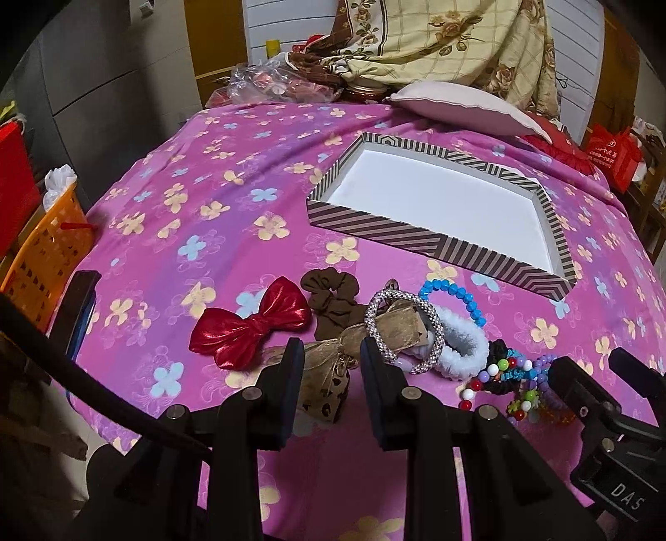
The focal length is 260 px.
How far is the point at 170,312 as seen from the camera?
22.7 centimetres

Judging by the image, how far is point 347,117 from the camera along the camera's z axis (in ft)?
1.738

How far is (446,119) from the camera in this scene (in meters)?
0.478

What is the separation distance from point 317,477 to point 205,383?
4.71 inches

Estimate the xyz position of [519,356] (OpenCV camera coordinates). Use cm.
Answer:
(15.0, 6.2, 16.1)

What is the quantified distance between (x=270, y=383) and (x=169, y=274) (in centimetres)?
24.6

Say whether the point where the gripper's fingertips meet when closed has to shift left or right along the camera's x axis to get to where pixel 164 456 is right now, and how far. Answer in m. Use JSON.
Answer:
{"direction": "left", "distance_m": 0.047}

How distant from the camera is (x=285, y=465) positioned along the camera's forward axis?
150mm

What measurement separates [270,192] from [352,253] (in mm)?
166

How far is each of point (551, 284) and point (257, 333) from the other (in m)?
0.305

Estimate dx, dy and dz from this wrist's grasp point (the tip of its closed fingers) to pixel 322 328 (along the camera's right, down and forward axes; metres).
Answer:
(-0.009, 0.005, 0.079)

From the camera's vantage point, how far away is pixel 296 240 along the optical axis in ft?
0.931

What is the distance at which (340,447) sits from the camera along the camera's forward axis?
0.159 metres

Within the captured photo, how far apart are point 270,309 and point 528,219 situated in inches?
15.39

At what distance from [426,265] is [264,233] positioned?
184mm

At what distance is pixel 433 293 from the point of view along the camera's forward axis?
0.777ft

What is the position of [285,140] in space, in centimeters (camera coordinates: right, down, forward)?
(-9.8, -28.6, 46.3)

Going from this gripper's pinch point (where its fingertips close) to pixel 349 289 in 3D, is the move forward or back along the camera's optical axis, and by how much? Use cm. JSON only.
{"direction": "forward", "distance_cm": 6.7}

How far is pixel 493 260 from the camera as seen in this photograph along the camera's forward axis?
226 mm

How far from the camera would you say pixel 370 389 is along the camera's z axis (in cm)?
9.0

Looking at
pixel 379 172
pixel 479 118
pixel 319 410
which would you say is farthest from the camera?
pixel 479 118

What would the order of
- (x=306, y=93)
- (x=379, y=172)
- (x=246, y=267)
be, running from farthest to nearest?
1. (x=306, y=93)
2. (x=379, y=172)
3. (x=246, y=267)

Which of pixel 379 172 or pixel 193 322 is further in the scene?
pixel 379 172

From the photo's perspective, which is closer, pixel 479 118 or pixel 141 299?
pixel 141 299

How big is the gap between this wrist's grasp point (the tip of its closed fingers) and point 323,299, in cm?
7.0

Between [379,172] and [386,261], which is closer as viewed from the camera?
[386,261]

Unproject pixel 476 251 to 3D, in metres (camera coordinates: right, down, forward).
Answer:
(0.143, -0.029, 0.227)
